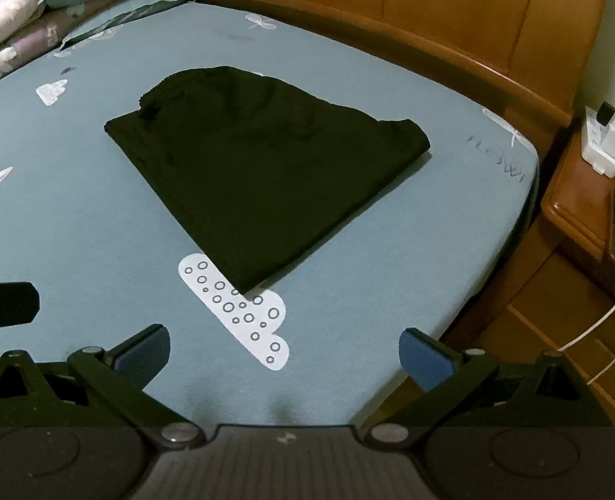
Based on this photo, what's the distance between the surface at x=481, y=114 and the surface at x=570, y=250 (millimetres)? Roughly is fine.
260 mm

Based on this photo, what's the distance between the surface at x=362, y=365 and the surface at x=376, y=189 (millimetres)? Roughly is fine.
179 mm

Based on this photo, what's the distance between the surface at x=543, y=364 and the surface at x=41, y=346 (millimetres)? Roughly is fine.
347 mm

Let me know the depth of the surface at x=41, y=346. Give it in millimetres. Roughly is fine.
242 mm

